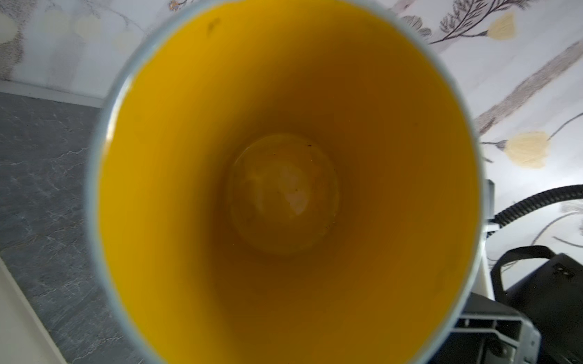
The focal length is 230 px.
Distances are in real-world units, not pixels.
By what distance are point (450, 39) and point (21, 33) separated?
28.13 inches

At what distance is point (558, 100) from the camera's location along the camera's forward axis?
43.3 centimetres

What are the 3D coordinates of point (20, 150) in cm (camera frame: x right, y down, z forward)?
(-33.0, -3.6, 29.3)

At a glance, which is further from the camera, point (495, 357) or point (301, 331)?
point (495, 357)

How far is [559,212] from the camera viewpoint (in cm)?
45.3

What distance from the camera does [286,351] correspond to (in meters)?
0.064

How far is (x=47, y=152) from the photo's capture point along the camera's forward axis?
1.034 feet

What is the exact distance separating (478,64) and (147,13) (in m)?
0.630

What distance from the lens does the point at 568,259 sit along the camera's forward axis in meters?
0.168

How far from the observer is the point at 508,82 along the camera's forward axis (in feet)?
1.489

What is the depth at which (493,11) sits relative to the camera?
450mm

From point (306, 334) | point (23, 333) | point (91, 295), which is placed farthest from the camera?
point (91, 295)

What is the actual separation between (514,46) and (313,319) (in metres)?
0.636

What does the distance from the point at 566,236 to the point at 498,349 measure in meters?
0.572

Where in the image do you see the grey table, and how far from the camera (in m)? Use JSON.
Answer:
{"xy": [28, 158], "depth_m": 0.295}

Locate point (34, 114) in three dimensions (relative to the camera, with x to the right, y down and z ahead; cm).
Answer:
(-35.3, -8.7, 33.0)

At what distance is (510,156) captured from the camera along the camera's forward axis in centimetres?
46.8

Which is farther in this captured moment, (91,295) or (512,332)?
(91,295)
